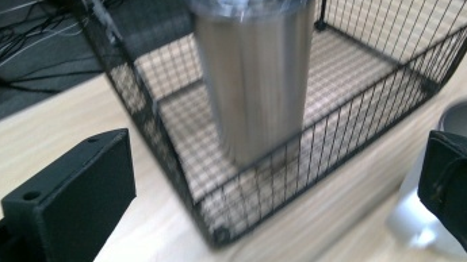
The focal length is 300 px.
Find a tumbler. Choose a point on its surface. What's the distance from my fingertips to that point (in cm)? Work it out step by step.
Where the fingertips would meet: at (274, 143), depth ≈ 11.4 cm
Tumbler: at (256, 64), depth ≈ 19.5 cm
Forward = object depth - fingertip depth = 19.5 - 11.4 = 8.1 cm
Right of the fingertips ≈ -0.5 cm
Down from the fingertips ≈ -4.7 cm
Total distance = √(forward² + right² + down²) = √(8.1² + (-0.5)² + (-4.7)²) = 9.4 cm
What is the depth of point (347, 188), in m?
0.281
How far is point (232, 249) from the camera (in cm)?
25.3
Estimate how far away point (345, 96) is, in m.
0.361
